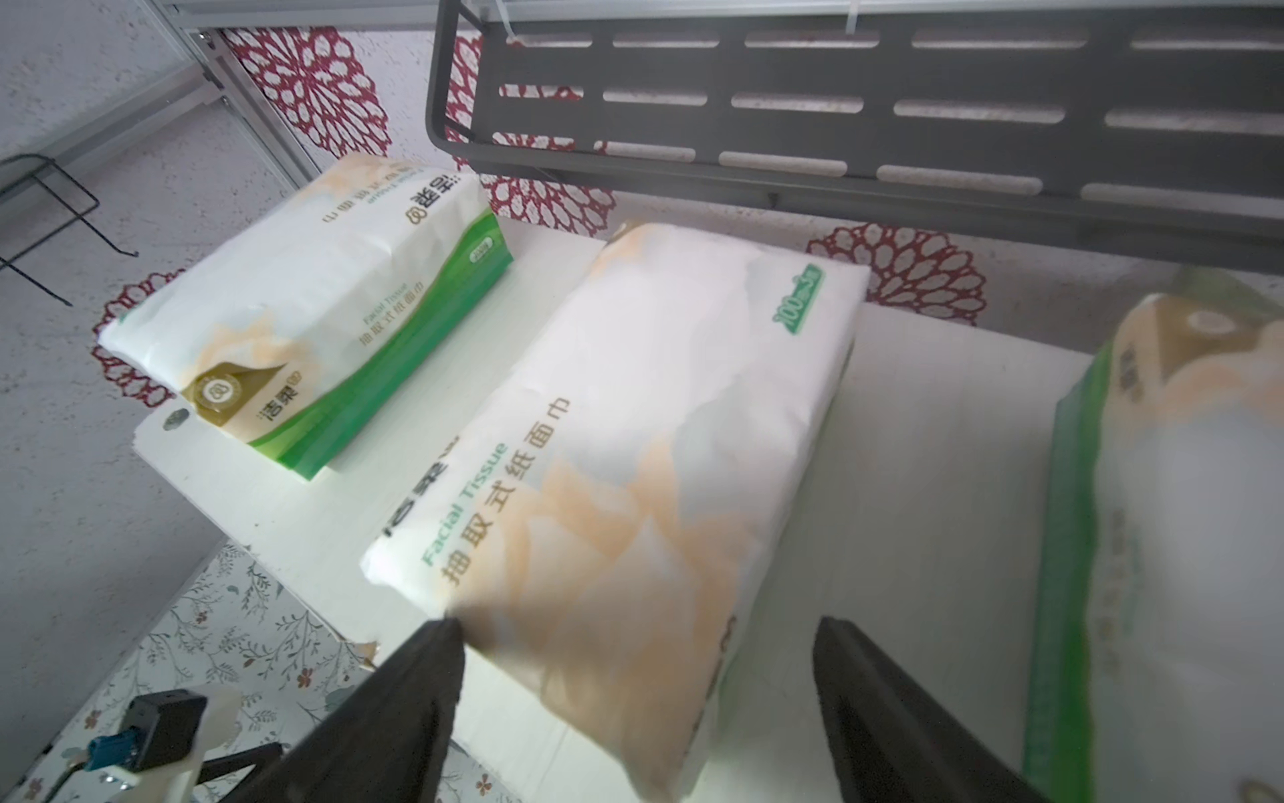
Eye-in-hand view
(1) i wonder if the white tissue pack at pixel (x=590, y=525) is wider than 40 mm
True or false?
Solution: true
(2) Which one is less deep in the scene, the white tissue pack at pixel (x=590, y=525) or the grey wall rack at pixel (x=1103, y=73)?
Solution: white tissue pack
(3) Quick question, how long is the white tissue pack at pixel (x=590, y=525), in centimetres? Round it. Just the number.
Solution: 13
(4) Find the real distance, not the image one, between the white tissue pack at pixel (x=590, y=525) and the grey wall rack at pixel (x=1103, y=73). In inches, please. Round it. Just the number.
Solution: 12
